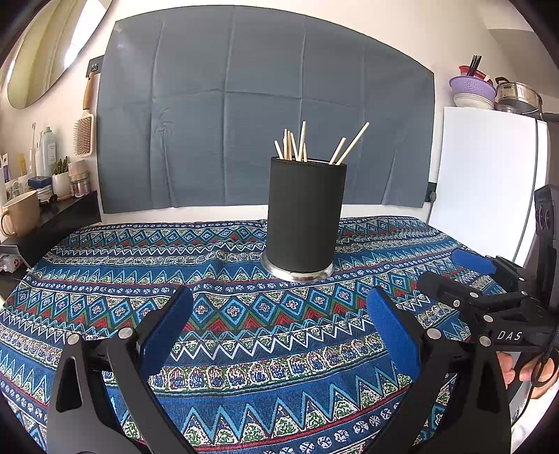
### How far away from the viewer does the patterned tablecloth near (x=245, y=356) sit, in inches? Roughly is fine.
From the lens, the patterned tablecloth near (x=245, y=356) is about 7 in away.

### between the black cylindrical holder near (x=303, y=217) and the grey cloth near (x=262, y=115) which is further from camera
Of the pair the black cylindrical holder near (x=303, y=217) and the grey cloth near (x=262, y=115), the one farther out is the grey cloth.

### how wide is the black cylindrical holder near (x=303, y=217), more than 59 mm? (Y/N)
Y

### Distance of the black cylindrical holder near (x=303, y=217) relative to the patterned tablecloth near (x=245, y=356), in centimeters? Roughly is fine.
The direct distance between the patterned tablecloth near (x=245, y=356) and the black cylindrical holder near (x=303, y=217) works out to 18 cm.

